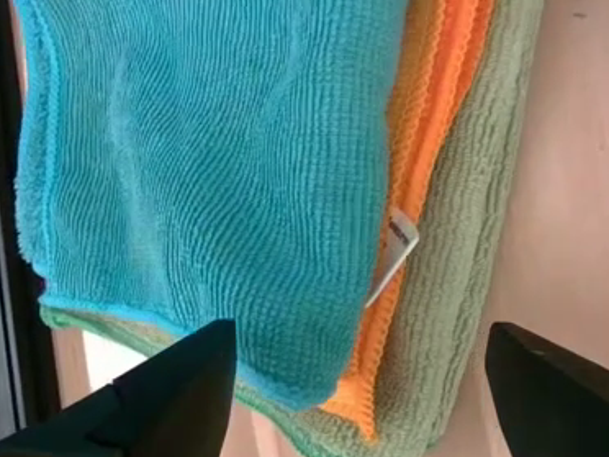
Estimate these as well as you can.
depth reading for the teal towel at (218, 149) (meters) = 0.147
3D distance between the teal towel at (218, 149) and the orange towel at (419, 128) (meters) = 0.054
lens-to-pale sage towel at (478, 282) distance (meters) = 0.145
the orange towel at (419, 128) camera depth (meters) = 0.132
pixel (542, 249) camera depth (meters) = 0.143
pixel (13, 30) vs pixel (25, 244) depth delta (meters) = 0.108
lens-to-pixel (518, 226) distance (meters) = 0.147
